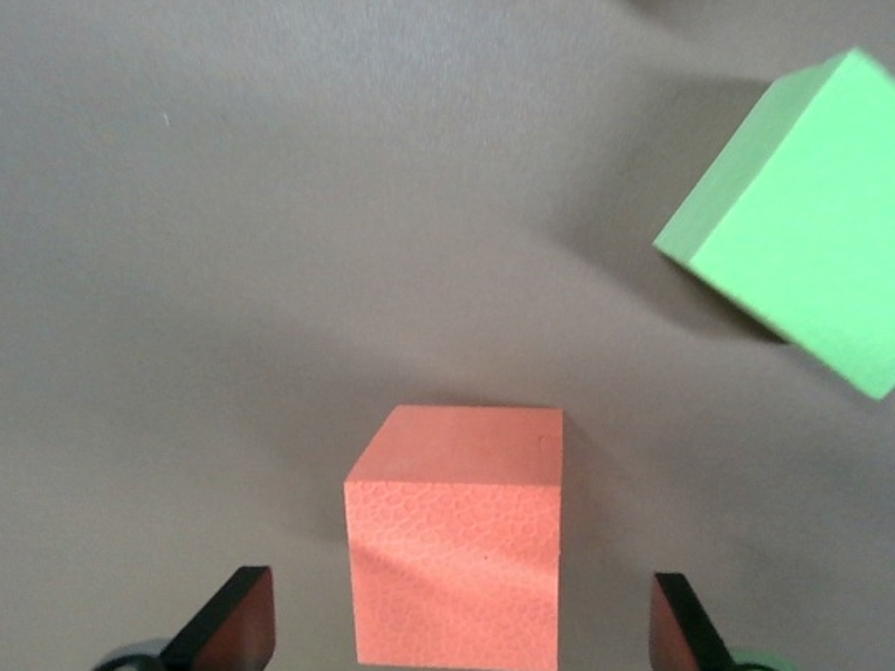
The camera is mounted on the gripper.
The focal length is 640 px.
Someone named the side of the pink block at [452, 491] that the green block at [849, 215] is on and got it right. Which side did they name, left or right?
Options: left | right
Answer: right
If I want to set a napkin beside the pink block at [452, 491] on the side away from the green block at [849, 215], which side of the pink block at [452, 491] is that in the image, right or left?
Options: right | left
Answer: left
